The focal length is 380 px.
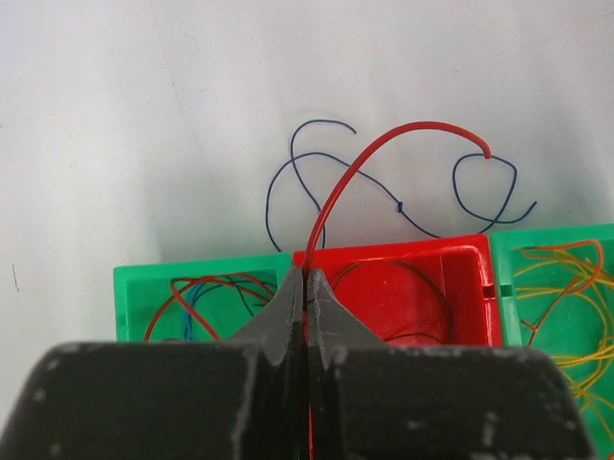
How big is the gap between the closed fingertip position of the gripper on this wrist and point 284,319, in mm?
55

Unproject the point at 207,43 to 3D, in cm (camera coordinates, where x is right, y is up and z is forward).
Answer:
(-9.4, 17.3, 34.0)

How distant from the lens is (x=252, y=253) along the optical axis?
1.056 ft

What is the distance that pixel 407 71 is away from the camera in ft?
1.047

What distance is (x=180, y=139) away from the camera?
0.336 metres

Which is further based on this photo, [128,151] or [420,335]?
[128,151]

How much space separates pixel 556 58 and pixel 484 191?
12.6 centimetres

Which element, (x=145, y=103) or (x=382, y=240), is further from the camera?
(x=145, y=103)

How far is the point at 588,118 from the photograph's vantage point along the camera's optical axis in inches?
11.87

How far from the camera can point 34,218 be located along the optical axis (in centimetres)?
34.5

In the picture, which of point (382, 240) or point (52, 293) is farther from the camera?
point (52, 293)

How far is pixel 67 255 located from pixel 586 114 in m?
0.463

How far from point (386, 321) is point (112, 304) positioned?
0.784ft

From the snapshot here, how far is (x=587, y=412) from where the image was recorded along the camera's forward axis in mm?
279

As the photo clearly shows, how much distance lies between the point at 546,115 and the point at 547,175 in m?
0.050

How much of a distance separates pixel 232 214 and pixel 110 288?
12.9 centimetres

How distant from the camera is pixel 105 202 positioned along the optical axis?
339 millimetres

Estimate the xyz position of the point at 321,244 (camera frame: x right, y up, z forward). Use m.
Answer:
(0.010, -0.010, 0.316)

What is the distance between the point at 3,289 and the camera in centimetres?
34.3

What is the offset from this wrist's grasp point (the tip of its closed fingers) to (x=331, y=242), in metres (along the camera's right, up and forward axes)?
(0.020, 0.009, 0.166)

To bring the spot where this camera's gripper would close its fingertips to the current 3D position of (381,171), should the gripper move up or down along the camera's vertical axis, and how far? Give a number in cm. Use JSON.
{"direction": "up", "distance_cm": 7.0}

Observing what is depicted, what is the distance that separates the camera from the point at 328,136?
0.322 m

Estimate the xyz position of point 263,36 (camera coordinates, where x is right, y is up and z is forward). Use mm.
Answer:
(-42, 176, 335)

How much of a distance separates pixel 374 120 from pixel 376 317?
166mm

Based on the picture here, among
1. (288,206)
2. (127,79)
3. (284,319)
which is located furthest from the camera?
(127,79)

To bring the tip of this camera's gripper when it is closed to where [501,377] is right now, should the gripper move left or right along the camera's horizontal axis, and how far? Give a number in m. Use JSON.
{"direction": "right", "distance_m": 0.019}

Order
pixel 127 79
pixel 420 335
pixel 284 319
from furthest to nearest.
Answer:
pixel 127 79, pixel 420 335, pixel 284 319
